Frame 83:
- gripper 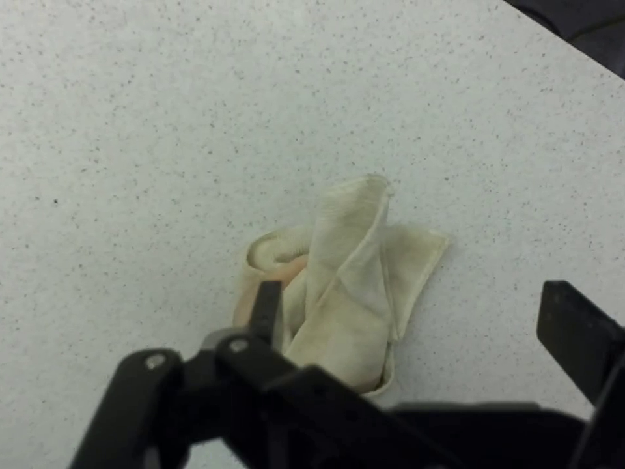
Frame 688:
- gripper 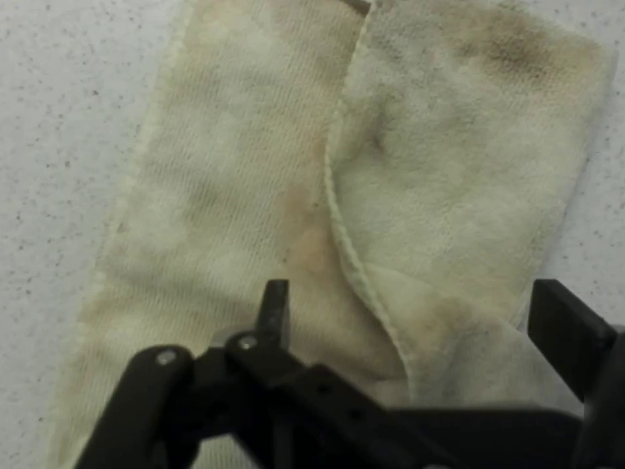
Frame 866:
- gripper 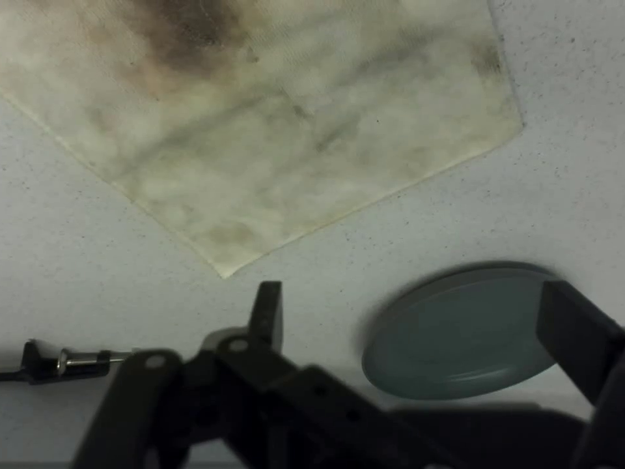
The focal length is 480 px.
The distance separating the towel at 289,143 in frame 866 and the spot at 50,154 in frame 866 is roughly 174 millimetres.
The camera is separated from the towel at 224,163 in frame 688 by 210 millimetres.
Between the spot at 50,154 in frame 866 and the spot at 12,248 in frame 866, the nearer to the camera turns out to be the spot at 50,154 in frame 866.
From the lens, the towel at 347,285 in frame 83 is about 314 millimetres away.
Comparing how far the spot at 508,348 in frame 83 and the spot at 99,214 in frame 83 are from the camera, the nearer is the spot at 99,214 in frame 83.
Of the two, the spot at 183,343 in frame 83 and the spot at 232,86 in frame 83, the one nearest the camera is the spot at 232,86 in frame 83.
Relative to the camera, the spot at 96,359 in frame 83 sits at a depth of 351 millimetres.
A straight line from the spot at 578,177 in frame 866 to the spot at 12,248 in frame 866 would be 498 millimetres long.
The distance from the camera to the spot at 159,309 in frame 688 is 218 millimetres.
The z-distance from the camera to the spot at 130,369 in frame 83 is 105 millimetres.
